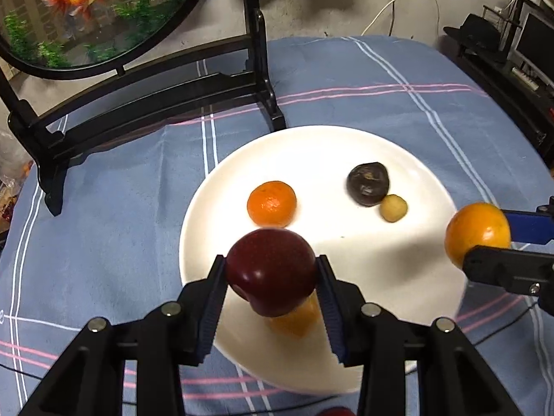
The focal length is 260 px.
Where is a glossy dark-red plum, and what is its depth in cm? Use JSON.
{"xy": [271, 271], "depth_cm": 9.6}
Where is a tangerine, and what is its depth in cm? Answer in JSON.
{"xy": [271, 204], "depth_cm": 21.2}
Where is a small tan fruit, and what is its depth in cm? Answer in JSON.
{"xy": [392, 208], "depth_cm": 21.5}
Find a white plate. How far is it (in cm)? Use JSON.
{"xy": [416, 177], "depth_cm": 23.4}
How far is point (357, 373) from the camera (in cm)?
14.2
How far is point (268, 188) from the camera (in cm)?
22.0
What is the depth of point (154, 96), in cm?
29.1
